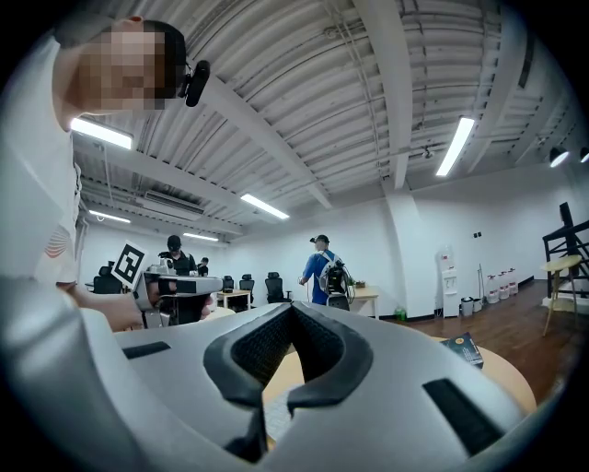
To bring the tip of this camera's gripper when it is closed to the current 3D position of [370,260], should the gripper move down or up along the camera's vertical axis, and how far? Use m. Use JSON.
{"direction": "down", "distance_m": 0.516}

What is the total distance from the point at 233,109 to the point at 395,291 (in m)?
3.869

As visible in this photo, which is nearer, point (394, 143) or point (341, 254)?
point (394, 143)

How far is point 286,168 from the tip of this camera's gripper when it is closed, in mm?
2227

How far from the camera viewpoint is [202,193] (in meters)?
2.402

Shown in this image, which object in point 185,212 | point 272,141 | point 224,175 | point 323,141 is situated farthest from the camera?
point 185,212

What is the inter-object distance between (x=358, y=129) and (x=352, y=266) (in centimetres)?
264.2

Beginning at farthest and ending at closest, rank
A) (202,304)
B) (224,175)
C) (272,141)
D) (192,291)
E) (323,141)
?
1. (224,175)
2. (323,141)
3. (272,141)
4. (202,304)
5. (192,291)

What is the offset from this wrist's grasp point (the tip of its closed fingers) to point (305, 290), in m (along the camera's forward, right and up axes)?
(3.337, 0.349, -1.414)

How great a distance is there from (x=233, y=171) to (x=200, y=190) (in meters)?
0.753

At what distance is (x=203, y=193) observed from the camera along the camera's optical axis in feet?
7.941

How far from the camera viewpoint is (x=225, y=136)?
165.2 centimetres

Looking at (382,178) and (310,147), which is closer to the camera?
(310,147)

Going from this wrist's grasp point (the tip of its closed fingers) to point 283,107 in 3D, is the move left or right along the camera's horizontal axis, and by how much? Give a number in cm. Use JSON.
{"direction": "left", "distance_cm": 8.9}

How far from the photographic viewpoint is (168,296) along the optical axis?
16.8cm

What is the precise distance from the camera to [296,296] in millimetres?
3541

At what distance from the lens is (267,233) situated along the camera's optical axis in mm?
4471

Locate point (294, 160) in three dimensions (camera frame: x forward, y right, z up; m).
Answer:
(1.993, 0.047, 1.125)

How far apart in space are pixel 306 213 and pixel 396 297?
2954 millimetres

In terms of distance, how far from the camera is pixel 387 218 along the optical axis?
2702 mm

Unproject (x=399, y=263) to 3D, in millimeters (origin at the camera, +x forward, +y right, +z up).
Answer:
(2407, 2215, -596)

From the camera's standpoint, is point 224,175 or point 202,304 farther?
point 224,175

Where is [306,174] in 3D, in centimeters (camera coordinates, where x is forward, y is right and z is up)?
(228.0, 24.3, 102.3)

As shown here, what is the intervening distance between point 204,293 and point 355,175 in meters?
3.203

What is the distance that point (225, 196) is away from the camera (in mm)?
2798

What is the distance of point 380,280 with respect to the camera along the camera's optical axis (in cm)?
255.6

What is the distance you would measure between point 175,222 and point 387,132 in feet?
20.734
